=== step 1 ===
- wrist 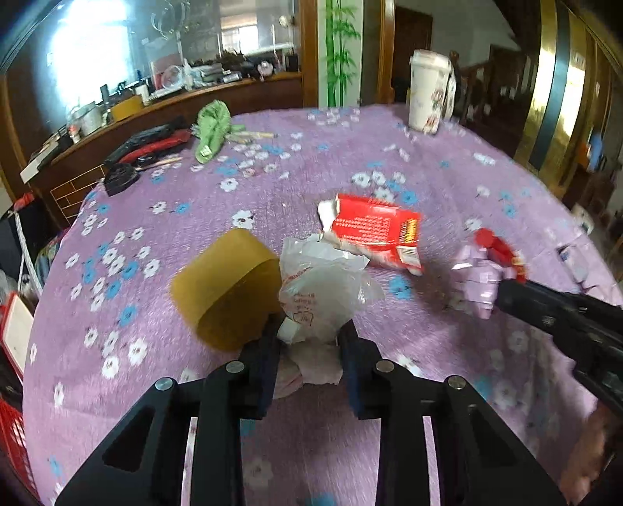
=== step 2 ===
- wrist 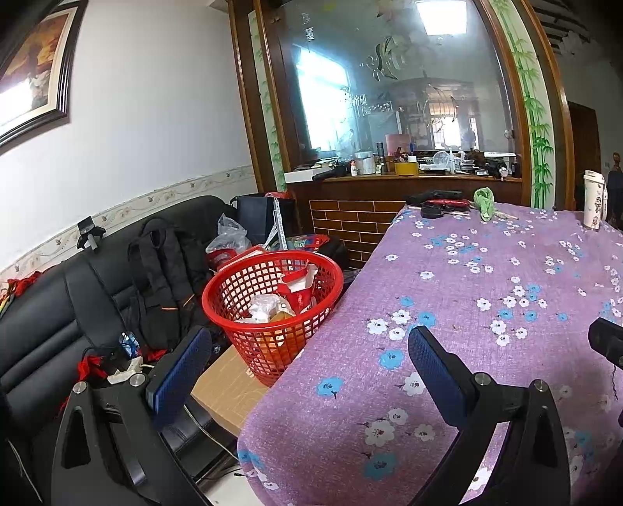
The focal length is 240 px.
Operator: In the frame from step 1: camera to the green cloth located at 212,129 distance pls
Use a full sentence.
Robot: The camera sees the green cloth located at 212,129 at a depth of 352 mm.
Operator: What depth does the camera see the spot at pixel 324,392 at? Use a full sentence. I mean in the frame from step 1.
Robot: The z-distance from the camera to the spot at pixel 324,392 is 131 mm.
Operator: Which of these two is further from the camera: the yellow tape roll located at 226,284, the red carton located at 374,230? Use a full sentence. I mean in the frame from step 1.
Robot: In terms of distance to the camera, between the yellow tape roll located at 226,284 and the red carton located at 374,230 the larger belongs to the red carton.
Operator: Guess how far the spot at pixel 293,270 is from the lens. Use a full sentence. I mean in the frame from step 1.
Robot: The camera sees the spot at pixel 293,270 at a depth of 106 mm.
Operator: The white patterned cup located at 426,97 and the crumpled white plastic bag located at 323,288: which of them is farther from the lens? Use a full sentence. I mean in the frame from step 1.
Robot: Between the crumpled white plastic bag located at 323,288 and the white patterned cup located at 426,97, the one that lies farther from the camera is the white patterned cup.
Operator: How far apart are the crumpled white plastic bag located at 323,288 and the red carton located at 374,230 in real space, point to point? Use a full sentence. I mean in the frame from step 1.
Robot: The crumpled white plastic bag located at 323,288 and the red carton located at 374,230 sit about 117 mm from each other.
